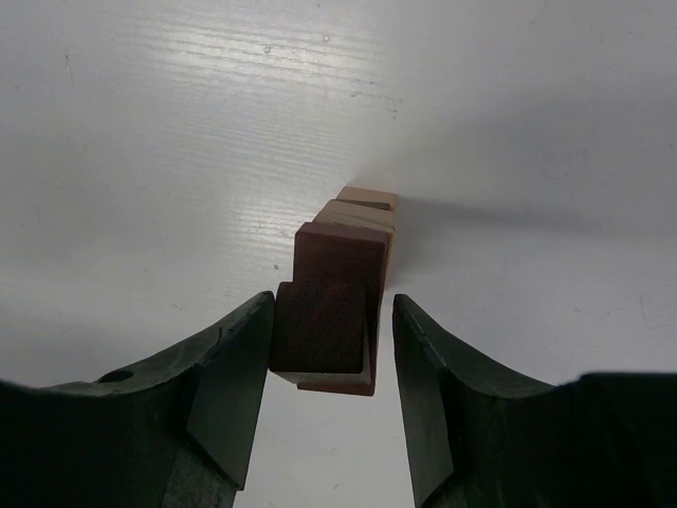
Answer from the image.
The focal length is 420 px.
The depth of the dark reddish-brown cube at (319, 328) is thirteen centimetres.
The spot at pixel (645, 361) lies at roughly twenty-four centimetres from the camera.
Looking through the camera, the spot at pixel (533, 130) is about twenty-one centimetres away.
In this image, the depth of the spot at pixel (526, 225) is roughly twenty-three centimetres.
